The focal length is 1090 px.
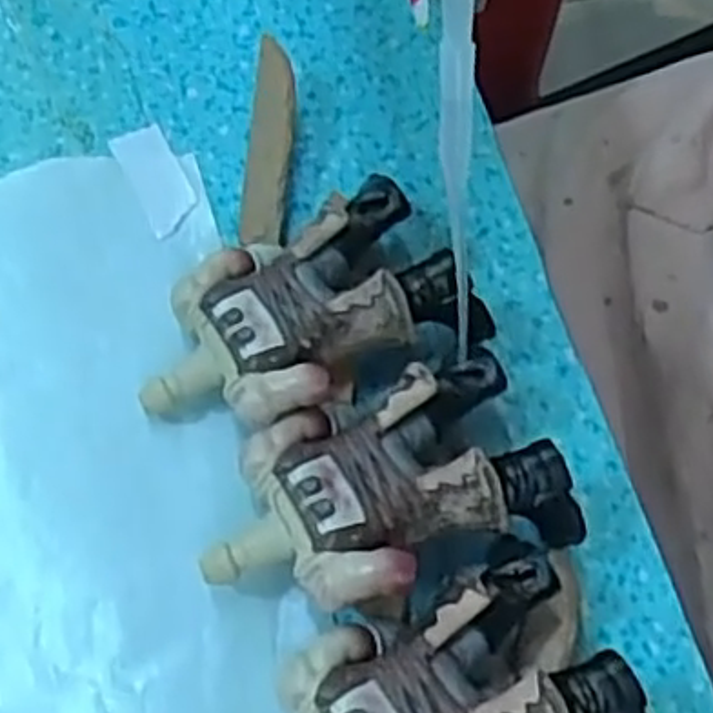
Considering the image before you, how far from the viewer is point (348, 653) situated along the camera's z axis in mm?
175

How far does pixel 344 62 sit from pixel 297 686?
13.2cm

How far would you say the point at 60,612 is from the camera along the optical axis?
18.2 centimetres

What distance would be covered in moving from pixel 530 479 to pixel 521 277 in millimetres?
51

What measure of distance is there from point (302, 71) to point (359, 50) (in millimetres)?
14

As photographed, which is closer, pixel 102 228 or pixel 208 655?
pixel 208 655

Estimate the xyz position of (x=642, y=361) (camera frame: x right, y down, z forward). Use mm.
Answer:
(86, 1, 341)

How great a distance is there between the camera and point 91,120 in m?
0.221

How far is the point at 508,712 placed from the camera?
16.5 cm

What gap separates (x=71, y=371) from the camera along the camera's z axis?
0.650 feet

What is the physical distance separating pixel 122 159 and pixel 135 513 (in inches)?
2.93

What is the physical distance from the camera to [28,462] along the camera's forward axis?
0.623 ft

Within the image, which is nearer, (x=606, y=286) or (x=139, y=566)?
(x=139, y=566)

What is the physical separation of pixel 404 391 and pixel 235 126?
0.075m

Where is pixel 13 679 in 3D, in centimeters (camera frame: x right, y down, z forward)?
(-5.6, 5.2, 17.7)

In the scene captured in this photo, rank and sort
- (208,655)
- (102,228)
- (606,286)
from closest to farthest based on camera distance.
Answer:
(208,655) → (102,228) → (606,286)

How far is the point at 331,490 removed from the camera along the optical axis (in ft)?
0.589

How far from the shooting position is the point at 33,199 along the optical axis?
21.0cm

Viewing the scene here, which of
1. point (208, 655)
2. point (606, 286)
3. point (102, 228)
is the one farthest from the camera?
point (606, 286)

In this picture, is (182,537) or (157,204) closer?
(182,537)

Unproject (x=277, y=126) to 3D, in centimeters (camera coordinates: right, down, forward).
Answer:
(-1.6, -4.6, 21.4)

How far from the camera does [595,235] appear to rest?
0.386 m

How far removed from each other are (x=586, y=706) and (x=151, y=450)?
0.083 m
